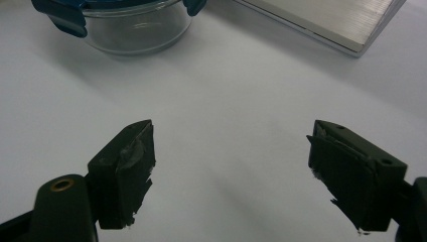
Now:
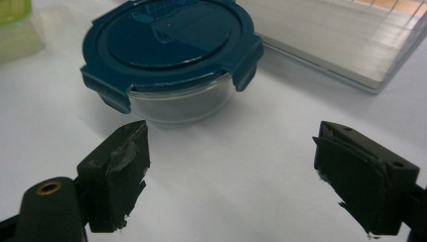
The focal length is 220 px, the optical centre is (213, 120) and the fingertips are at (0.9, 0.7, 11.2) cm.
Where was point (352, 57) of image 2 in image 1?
[338, 21]
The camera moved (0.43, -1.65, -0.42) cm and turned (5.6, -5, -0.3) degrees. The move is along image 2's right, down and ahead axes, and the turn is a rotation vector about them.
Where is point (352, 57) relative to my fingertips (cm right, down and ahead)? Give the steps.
In image 1: (338, 21)
Lens distortion: small, but the parallax is too slight for a reliable depth
Estimated depth ≈ 24.1 cm
Right of the camera ≈ 15.5 cm
Down from the camera ≈ -7.0 cm
Offset = (right, down, depth) − fingertips = (15.5, -7.0, 24.1) − (0.9, 0.7, 11.2) = (14.6, -7.7, 12.9) cm
Would closing now pinch that exact spot? no
